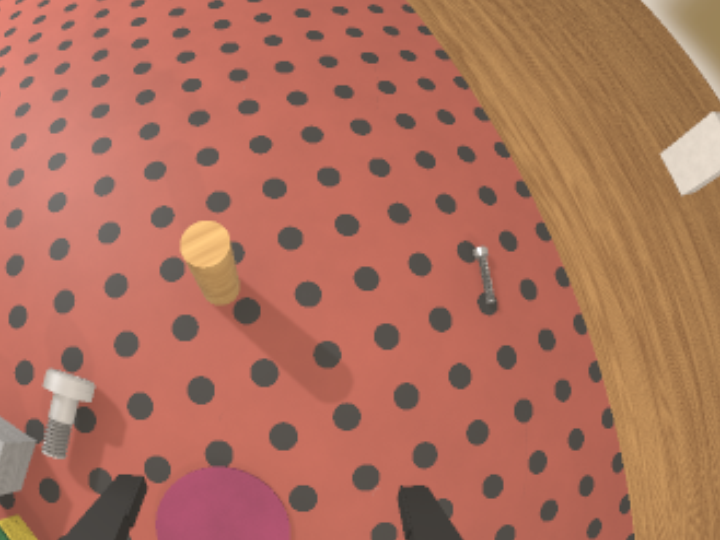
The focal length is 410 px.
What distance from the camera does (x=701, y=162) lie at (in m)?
1.642

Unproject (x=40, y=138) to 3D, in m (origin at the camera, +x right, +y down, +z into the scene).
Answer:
(-0.306, -0.138, 0.300)

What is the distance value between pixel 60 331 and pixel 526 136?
1.782m

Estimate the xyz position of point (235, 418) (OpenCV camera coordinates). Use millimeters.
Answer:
(-85, 103, 261)

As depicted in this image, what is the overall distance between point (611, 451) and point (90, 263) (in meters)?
0.490

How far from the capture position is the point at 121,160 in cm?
30.9

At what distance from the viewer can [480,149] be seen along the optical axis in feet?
1.284

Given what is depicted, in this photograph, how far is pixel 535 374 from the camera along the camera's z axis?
321 mm

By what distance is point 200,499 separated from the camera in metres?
0.232

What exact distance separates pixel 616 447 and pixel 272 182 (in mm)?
400

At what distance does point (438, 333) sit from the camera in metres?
0.315

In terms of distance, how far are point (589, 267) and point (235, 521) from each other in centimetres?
159.2

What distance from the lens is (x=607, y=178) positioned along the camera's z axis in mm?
1674

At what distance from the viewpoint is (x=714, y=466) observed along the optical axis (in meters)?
1.323
